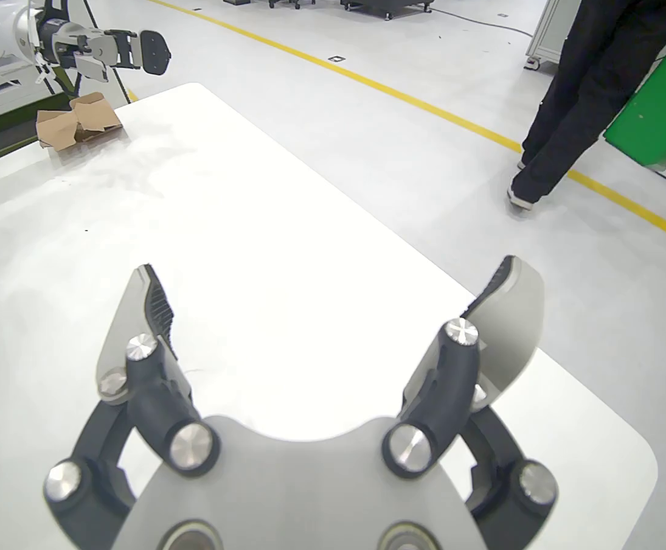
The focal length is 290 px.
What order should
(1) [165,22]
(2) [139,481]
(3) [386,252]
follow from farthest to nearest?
(1) [165,22], (3) [386,252], (2) [139,481]

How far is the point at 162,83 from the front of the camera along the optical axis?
164.2 cm

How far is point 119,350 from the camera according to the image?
3.24 inches

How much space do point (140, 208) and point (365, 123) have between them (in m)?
1.538

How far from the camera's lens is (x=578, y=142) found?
973 millimetres

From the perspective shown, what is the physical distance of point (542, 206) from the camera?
1315 millimetres

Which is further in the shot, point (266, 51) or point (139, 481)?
point (266, 51)

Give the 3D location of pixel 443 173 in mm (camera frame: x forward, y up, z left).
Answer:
(1427, 515, -559)

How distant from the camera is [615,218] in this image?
1281 millimetres

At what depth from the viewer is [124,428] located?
7.7 cm

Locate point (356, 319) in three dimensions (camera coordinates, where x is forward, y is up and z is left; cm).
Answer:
(33.2, -4.7, -2.6)

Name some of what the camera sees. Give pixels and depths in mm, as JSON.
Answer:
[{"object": "carton", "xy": [79, 126], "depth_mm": 477}]

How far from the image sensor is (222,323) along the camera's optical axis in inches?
12.91

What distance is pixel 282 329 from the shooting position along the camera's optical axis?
325mm

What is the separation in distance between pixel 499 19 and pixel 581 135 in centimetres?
301.0

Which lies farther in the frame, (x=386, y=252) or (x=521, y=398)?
(x=386, y=252)

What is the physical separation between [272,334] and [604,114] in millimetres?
1287

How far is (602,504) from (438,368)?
31.2 cm
